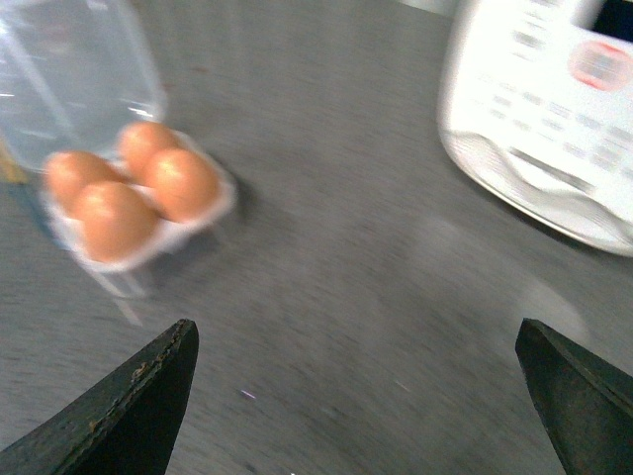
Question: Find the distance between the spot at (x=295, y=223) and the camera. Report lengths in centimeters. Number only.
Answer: 27.8

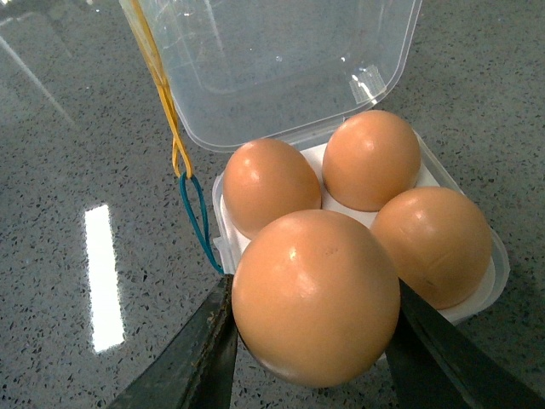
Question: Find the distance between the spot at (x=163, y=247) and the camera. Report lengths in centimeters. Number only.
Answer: 18.7

